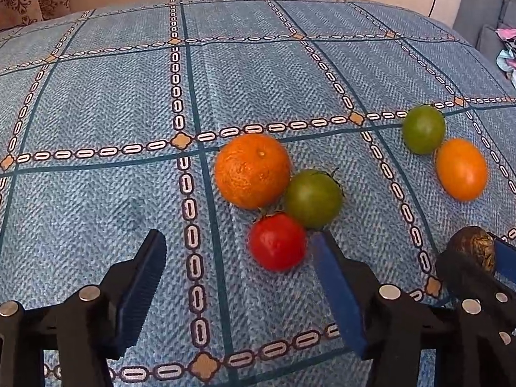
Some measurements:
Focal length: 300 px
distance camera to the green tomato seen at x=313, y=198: 13.7 centimeters
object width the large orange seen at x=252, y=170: 3.7 centimeters
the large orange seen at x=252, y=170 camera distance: 13.8 centimeters
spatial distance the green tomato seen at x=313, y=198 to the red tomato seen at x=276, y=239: 2.8 centimeters
